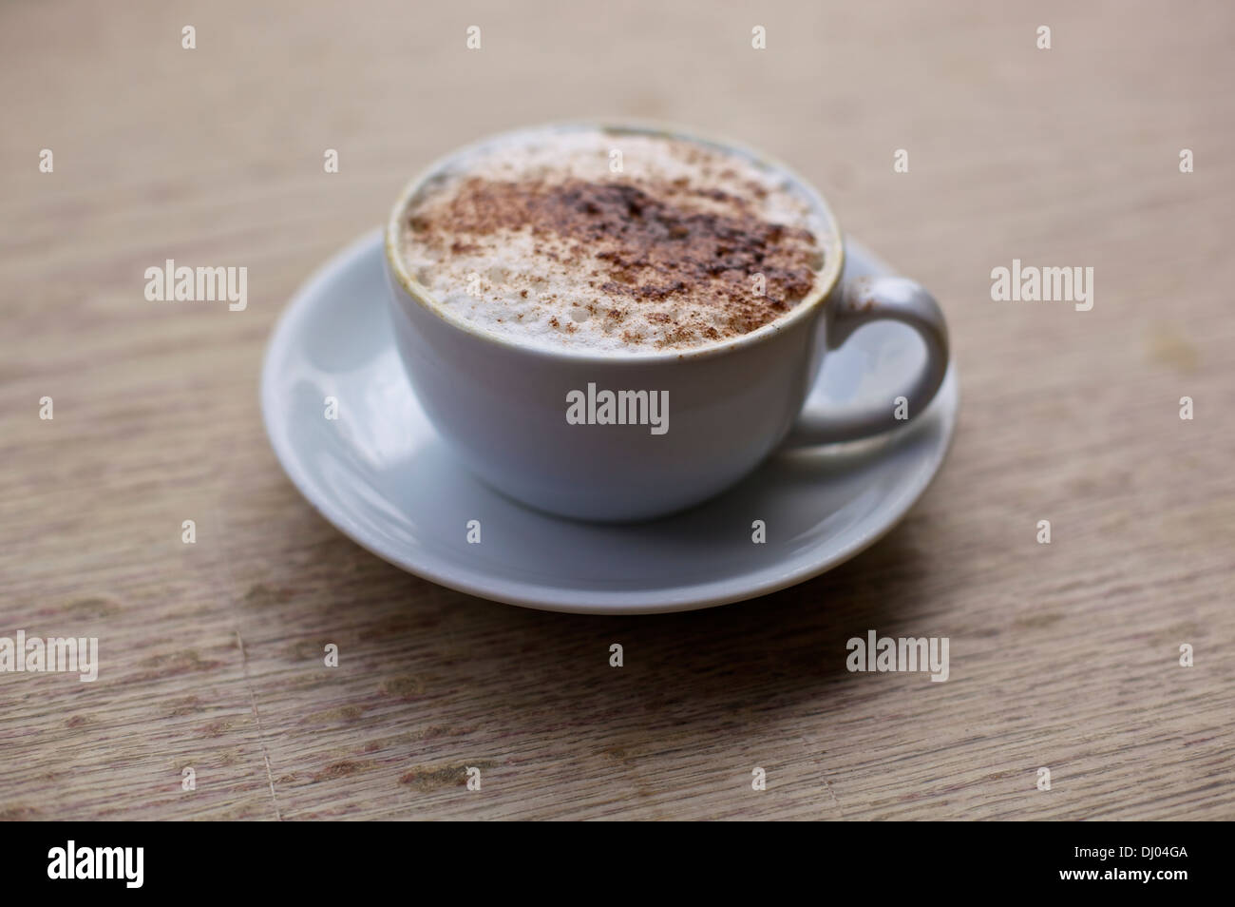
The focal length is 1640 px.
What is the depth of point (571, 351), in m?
0.337
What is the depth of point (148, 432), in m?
0.413
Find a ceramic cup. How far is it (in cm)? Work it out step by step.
Position in the image: (696, 384)
Opposite edges: (420, 399), (943, 365)
Size in the image = √((943 − 420)² + (399 − 365)²) = 524 px
Actual size ≈ 11.4 cm
Depth = focal length × actual size / size in the image = 1640 × 11.4 / 524 = 35.7 cm
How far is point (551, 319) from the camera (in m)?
0.347
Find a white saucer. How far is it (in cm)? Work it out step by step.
Position in the image: (554, 552)
Opposite edges: (267, 429), (904, 513)
Size in the image = √((904 − 267)² + (513 − 429)²) = 643 px
Actual size ≈ 14.8 cm
Depth = focal length × actual size / size in the image = 1640 × 14.8 / 643 = 37.7 cm
